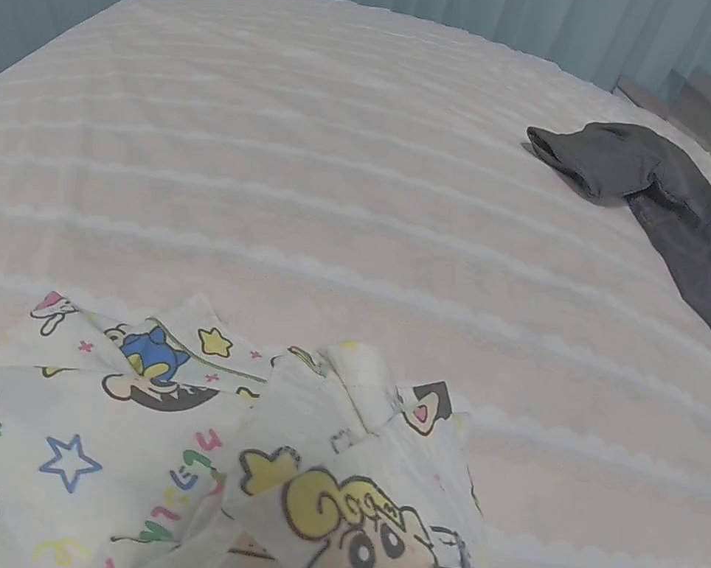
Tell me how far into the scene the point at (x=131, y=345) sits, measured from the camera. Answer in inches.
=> ~6.8 in
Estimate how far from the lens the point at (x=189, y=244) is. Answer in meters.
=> ~0.271 m
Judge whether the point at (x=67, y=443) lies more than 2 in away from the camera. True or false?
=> true
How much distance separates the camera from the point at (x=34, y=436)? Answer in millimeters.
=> ~110 mm
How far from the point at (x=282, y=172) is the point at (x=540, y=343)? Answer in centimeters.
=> ~26.2 cm
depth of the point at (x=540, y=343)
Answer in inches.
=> ~11.7 in
